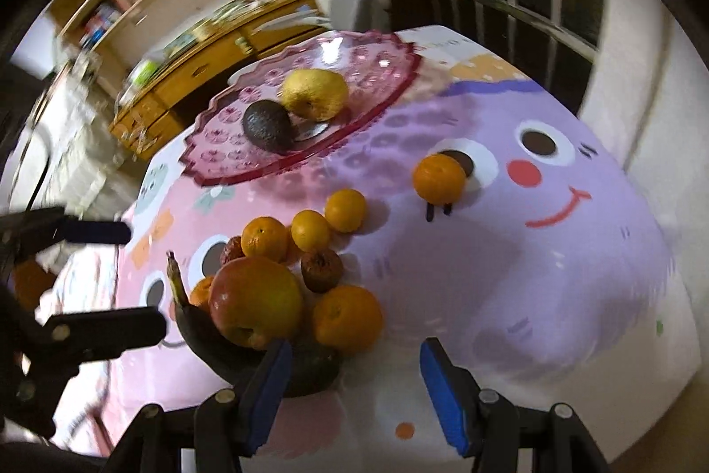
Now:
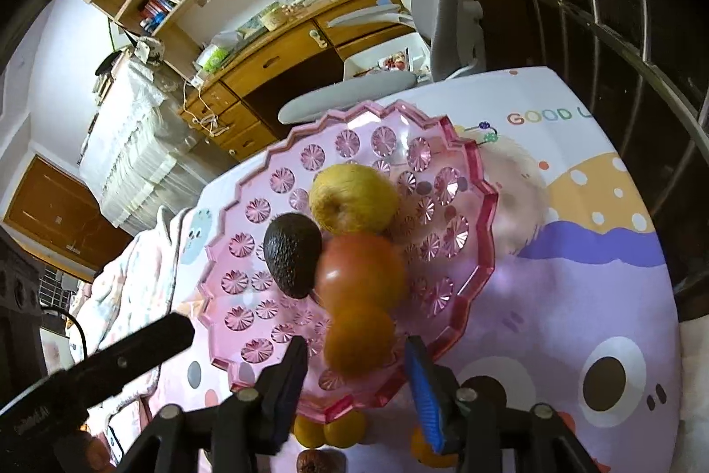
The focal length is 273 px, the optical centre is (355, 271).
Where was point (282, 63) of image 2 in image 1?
[209, 71]
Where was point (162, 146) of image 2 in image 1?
[93, 164]
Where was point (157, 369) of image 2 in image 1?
[106, 369]
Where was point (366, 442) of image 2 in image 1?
[370, 228]
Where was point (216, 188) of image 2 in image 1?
[168, 149]
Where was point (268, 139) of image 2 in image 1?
hidden
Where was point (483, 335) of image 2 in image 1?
[433, 131]
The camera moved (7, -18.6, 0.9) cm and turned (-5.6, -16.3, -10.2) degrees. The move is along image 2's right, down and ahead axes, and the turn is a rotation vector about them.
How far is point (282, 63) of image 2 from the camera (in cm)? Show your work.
Match in image 1: (209, 71)
Lens distortion: too large to triangulate
Estimated depth ~ 82.8 cm
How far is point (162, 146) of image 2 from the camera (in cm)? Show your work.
Match in image 1: (93, 164)
Lens distortion: too large to triangulate
Estimated depth ~ 105.2 cm
